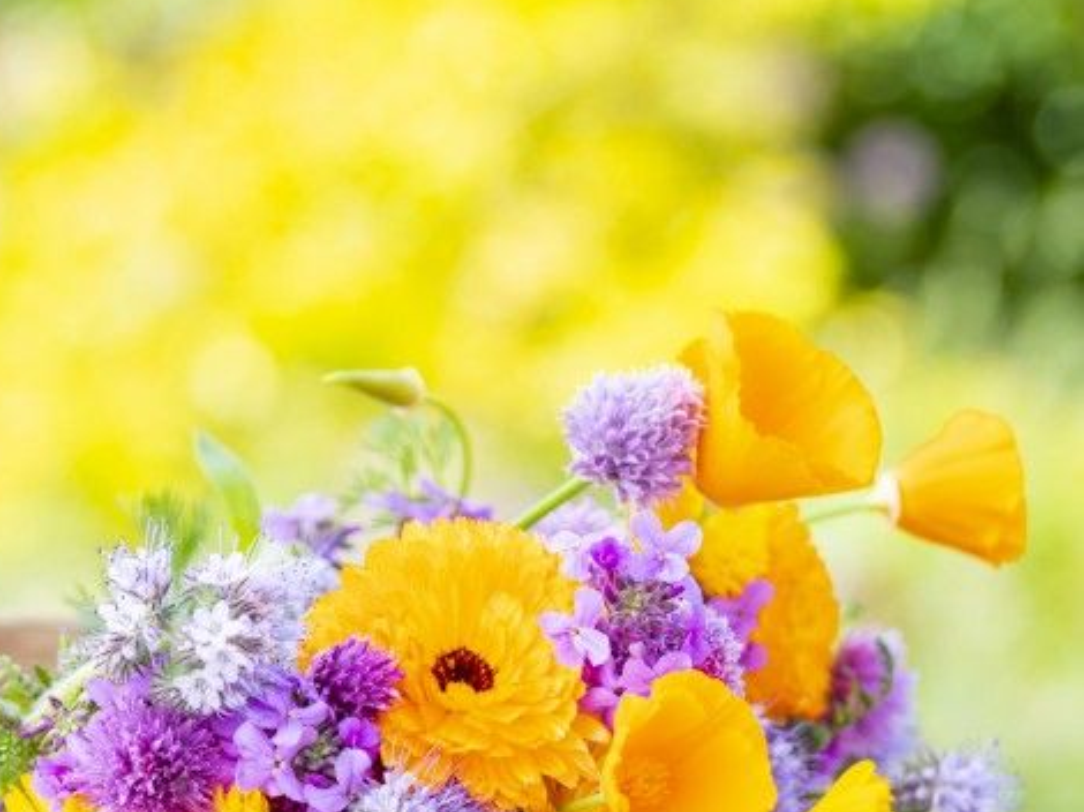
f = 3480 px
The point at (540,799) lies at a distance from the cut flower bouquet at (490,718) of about 1 in.
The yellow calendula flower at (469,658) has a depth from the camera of 29 in.
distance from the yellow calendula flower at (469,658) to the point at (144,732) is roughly 3 in
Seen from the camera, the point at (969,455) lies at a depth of 32 in.
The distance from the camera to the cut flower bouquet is 29 in.
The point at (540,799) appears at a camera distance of 29 in.
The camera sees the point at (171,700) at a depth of 29 in.
